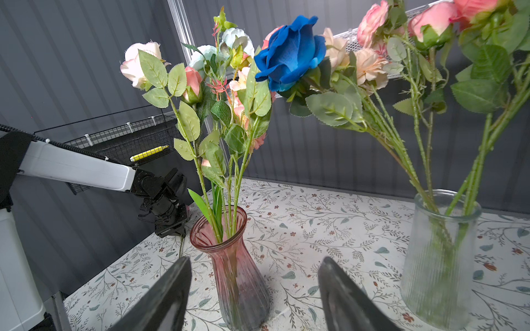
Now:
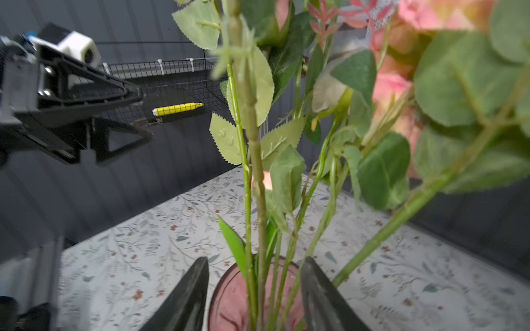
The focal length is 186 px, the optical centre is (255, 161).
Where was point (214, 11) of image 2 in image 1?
[164, 92]
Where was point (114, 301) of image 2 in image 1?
[123, 312]
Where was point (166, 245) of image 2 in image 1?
[158, 263]
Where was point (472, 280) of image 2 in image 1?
[368, 207]
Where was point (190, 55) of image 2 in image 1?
[151, 114]
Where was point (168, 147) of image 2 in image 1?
hidden
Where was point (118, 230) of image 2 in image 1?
[112, 268]
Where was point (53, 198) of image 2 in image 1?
[49, 255]
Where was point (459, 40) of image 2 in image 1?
[244, 93]
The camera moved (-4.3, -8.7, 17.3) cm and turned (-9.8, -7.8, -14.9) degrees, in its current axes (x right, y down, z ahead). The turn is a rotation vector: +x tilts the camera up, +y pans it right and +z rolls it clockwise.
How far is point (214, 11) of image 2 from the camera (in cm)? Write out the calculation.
In image 1: (164, 92)
Lens distortion: small, but non-square pixels can throw off triangulation
Depth by eye ≈ 14.5 cm
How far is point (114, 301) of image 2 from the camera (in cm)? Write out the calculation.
In image 1: (123, 312)
Lens distortion: small, but non-square pixels can throw off triangulation
Depth by eye ≈ 37.0 cm
